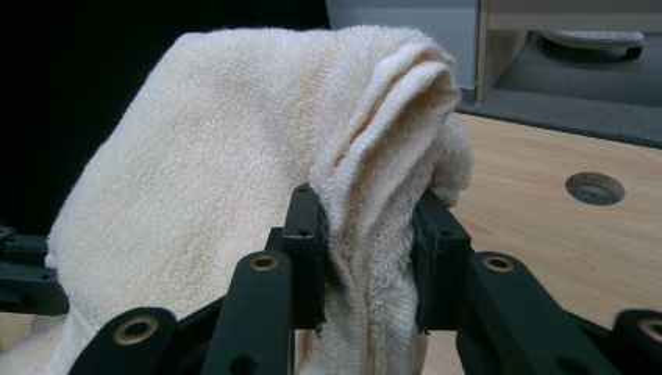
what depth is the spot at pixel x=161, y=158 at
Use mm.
Approx. 123 millimeters.

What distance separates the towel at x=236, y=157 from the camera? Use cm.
Approx. 10.7 centimeters.

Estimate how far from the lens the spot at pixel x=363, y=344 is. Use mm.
Approx. 83 millimeters.

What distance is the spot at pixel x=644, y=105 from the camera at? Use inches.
Approx. 47.9 inches.

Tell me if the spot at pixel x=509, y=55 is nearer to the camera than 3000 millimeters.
Yes.

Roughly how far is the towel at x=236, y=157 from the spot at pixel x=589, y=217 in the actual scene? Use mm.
Approx. 356 millimeters.

